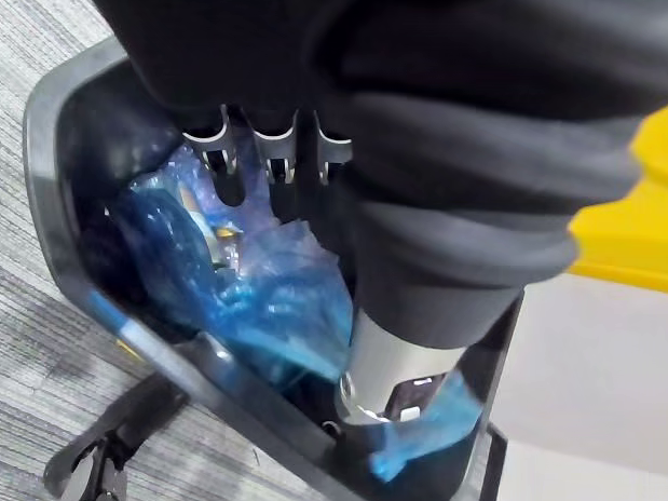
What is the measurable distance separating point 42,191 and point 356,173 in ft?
0.517

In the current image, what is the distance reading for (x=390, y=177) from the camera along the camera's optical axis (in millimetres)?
61

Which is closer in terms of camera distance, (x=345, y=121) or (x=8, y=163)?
(x=345, y=121)

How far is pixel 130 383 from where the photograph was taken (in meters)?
0.436

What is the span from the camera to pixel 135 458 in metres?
0.433

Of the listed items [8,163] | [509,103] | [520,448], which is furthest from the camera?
[520,448]

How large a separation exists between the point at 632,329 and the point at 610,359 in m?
0.097

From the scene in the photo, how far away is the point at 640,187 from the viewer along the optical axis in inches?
10.74

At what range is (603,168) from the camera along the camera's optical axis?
0.049m

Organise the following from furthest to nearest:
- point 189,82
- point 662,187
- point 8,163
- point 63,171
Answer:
point 8,163 → point 662,187 → point 63,171 → point 189,82

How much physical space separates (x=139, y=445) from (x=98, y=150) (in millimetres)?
404

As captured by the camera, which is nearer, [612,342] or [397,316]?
[397,316]

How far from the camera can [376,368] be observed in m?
0.101

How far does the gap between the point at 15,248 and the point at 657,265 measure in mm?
692

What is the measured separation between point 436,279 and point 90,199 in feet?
0.689

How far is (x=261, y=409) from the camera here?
17.1 centimetres

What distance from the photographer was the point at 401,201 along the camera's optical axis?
0.063 meters

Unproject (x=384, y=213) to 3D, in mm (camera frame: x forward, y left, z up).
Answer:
(64, -10, 7)

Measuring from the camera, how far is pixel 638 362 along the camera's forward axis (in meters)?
0.457

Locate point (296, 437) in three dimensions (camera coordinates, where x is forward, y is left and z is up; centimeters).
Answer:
(17.1, 2.0, -9.9)

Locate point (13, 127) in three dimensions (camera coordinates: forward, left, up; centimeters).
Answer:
(38.6, 36.6, 14.0)

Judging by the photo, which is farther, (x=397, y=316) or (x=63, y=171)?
(x=63, y=171)
